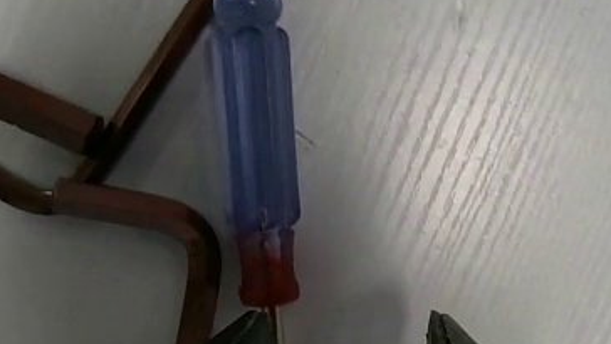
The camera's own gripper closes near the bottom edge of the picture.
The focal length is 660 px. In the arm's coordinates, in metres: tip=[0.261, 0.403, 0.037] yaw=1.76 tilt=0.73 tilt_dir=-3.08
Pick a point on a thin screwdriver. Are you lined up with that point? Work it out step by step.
Thin screwdriver: pixel (249, 44)
Where the gripper would land, going straight down: (340, 306)
Error right in the picture ≈ -0.021 m
Error up in the picture ≈ 0.062 m
Picture right, in the arm's axes = (cos(yaw), sin(yaw)) = (cos(1.76), sin(1.76)) = (-0.188, 0.982)
Picture up, in the arm's axes = (-sin(yaw), cos(yaw)) = (-0.982, -0.188)
Move = error right × picture right + error up × picture up = -0.021 × (-0.188, 0.982) + 0.062 × (-0.982, -0.188) = (-0.057, -0.032) m
New position = tip + move = (0.261, 0.403) + (-0.057, -0.032) = (0.204, 0.371) m
Length of the move = √((-0.057)² + (-0.032)²) = 0.065 m
Lined up (within 0.02 m)? 0.065 ≥ 0.02, so no
